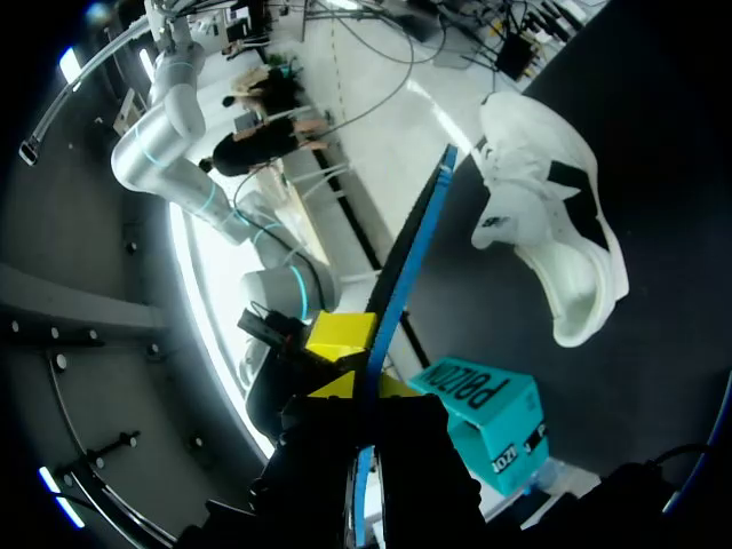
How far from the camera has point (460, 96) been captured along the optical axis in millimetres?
946

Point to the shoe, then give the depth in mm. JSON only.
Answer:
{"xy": [549, 216], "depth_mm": 160}

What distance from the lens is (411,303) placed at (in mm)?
855

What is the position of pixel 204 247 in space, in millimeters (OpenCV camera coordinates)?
(-2384, -483, 2942)

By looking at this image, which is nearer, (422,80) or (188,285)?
(422,80)

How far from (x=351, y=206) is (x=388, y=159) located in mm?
1497

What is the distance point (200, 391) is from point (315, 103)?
4.255m

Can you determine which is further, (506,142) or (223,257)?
(223,257)

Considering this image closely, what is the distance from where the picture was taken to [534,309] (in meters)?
0.335

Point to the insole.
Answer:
(416, 229)

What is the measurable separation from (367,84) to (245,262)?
2.633 meters

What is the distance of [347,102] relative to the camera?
6.644 feet

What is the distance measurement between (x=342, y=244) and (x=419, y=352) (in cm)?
182.4

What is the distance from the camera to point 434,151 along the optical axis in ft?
4.629

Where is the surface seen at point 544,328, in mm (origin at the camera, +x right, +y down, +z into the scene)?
(302, 82, 323)

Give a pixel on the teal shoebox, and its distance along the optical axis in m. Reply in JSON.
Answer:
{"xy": [485, 418], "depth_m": 0.355}

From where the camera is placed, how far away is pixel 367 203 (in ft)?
9.315

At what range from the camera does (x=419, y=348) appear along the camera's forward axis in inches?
124.10

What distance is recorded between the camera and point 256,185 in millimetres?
3239
